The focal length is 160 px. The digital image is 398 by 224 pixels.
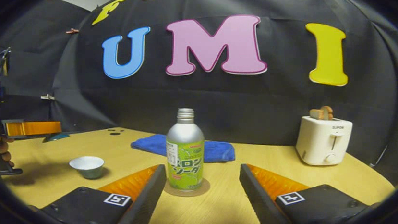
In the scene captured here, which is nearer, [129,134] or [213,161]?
[213,161]

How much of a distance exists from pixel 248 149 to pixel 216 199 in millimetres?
311

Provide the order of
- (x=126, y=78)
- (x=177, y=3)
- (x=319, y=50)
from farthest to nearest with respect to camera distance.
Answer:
(x=126, y=78) → (x=177, y=3) → (x=319, y=50)

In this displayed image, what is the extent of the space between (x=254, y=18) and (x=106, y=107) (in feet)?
2.654

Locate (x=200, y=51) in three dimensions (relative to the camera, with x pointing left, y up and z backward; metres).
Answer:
(-0.005, 0.249, -0.511)

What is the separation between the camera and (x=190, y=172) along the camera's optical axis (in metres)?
0.254

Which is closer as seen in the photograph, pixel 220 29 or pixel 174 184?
pixel 174 184

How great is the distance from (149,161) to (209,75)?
1.239ft

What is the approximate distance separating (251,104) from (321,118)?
0.253m

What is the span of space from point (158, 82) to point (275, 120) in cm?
48.3

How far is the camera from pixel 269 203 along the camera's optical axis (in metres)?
0.074

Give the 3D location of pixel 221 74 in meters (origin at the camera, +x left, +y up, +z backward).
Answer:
(-0.080, 0.148, -0.515)

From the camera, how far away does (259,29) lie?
43.1cm

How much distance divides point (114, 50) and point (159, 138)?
504 mm

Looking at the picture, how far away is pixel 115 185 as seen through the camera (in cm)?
9.7

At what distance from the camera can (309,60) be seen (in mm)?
404

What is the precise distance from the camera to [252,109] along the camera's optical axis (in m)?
0.520

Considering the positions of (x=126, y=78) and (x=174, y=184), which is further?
(x=126, y=78)

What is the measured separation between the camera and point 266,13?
406 mm

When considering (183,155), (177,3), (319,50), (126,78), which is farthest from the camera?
(126,78)

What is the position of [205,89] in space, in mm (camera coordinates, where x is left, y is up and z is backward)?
(-23, 90, -549)

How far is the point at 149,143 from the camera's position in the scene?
0.518 meters

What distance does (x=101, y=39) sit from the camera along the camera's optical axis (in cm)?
60.5
